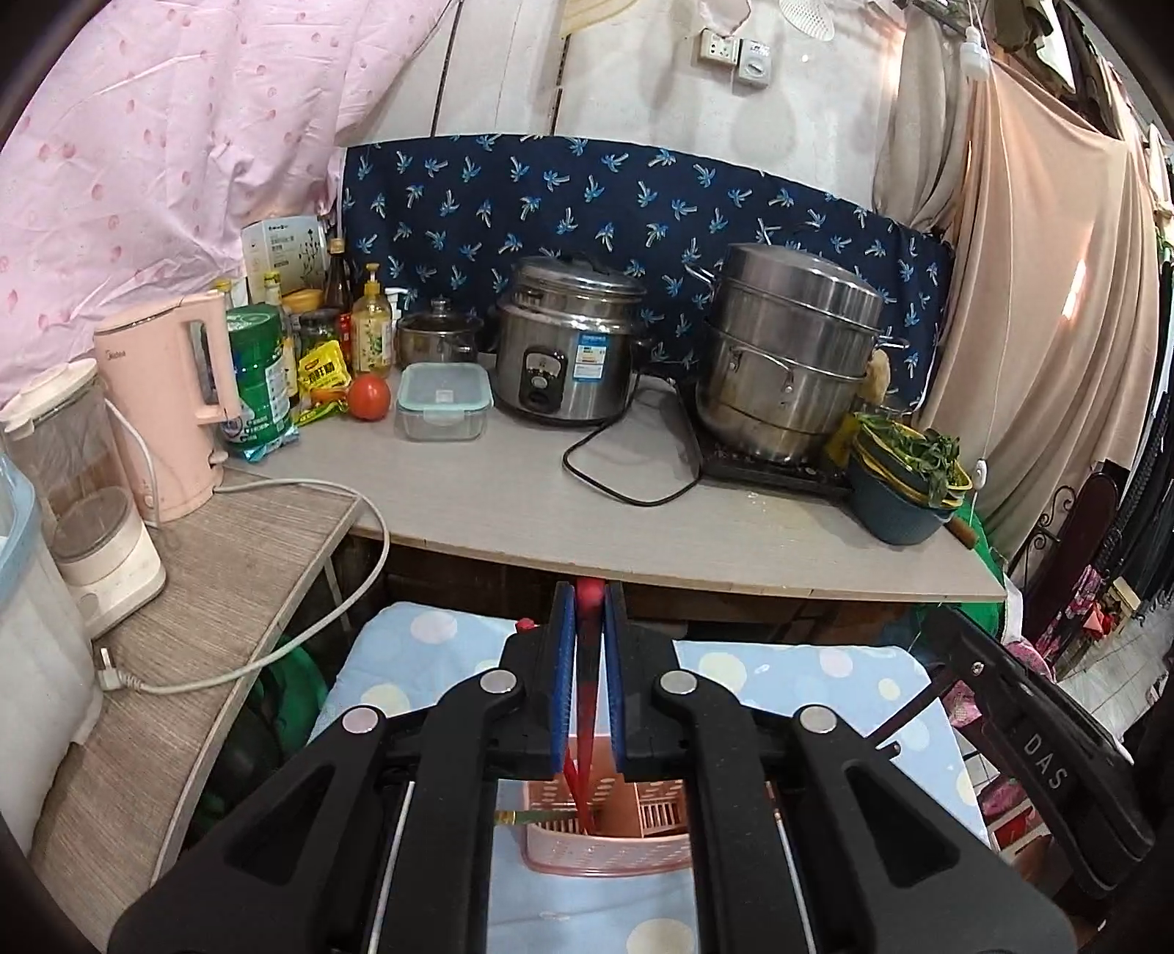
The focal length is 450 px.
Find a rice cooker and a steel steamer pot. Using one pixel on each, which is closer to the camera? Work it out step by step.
Rice cooker: at (569, 316), depth ≈ 65.6 cm
Steel steamer pot: at (792, 336), depth ≈ 56.6 cm
Comparison: 56.6 < 65.6
Closer to the camera: steel steamer pot
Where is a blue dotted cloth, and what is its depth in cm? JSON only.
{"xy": [413, 650], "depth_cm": 39.9}
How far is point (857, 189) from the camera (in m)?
0.812
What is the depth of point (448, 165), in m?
0.753
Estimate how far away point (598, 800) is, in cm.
26.5
